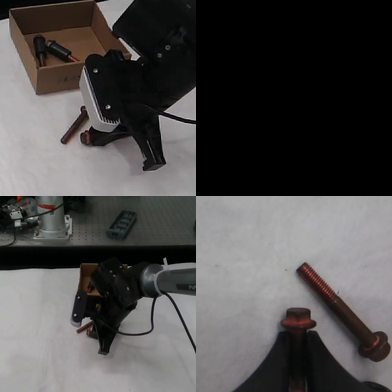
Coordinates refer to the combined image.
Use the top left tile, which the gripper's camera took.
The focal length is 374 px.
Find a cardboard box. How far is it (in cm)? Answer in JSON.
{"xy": [52, 79], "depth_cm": 52.4}
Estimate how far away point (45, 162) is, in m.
0.47
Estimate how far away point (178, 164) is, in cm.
49.3
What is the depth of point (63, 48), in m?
0.58
